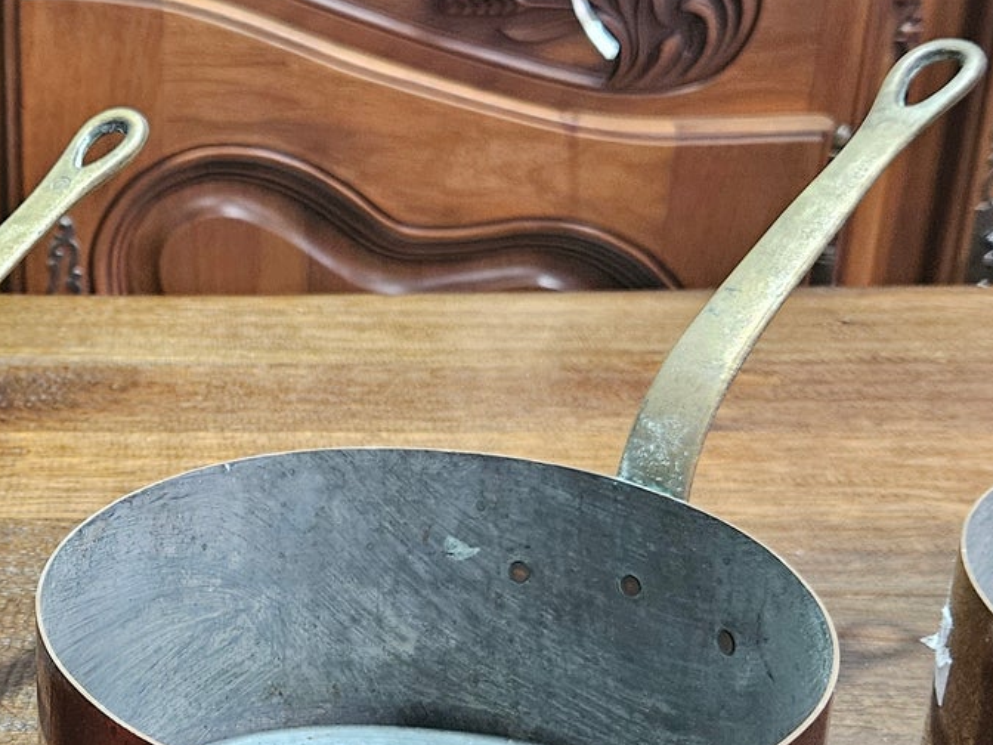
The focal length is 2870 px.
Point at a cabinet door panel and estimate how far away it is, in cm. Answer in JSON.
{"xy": [365, 164], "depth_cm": 149.2}
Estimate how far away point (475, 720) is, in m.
0.854
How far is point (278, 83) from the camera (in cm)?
146.5
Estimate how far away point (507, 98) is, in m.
1.491
